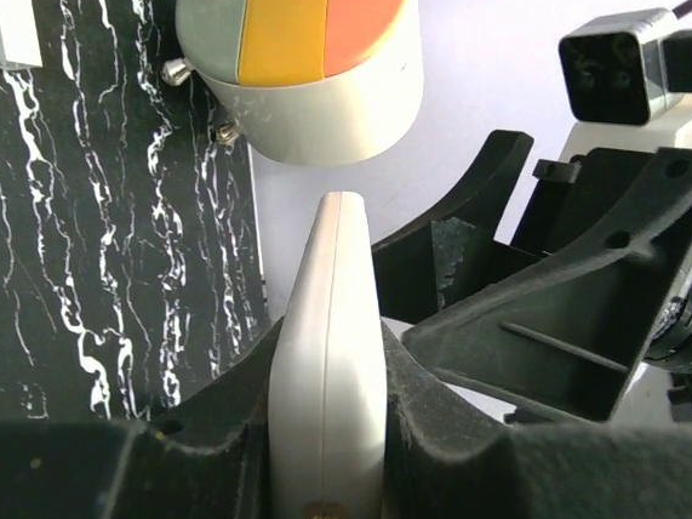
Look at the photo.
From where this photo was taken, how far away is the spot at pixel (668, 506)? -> The depth is 1.2 inches.
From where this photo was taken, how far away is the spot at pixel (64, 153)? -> The depth is 15.5 inches.
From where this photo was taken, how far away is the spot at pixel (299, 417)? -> The depth is 3.0 inches.
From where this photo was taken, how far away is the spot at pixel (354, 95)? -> The depth is 19.5 inches.
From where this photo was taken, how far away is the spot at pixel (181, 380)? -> The depth is 21.7 inches.
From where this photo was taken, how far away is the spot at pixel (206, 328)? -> The depth is 24.1 inches.
